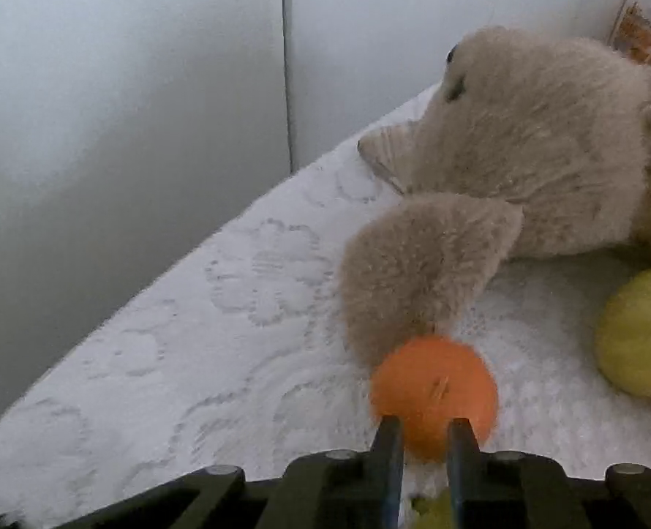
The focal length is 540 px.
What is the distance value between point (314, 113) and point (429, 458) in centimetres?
52.9

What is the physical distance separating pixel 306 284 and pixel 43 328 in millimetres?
394

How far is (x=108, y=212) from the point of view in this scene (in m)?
0.503

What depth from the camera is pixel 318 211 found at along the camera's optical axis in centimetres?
27.5

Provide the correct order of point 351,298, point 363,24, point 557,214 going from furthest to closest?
point 363,24
point 351,298
point 557,214

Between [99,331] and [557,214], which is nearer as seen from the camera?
[557,214]

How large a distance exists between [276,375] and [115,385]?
0.073m

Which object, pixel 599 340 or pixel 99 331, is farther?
pixel 99 331

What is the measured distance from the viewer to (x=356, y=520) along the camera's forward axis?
8.5 centimetres

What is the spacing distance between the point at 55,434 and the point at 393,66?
0.626 metres

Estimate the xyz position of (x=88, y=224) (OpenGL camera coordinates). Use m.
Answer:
(-0.229, 0.040, -0.490)

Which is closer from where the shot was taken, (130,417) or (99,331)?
(130,417)

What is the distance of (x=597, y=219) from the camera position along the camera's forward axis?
7.65 inches

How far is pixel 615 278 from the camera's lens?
0.247 metres

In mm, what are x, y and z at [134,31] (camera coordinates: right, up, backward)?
(-164, 191, -404)

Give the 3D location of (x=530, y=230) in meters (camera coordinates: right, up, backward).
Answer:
(0.080, 0.014, -0.204)

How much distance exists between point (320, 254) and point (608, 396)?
148mm

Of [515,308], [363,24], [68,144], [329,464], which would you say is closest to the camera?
[329,464]

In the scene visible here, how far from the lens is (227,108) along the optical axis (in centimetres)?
53.9

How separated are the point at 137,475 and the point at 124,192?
36.1 cm

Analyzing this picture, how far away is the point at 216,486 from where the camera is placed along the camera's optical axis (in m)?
0.083

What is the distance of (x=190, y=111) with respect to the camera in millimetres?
504

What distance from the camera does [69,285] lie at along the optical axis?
0.514 m
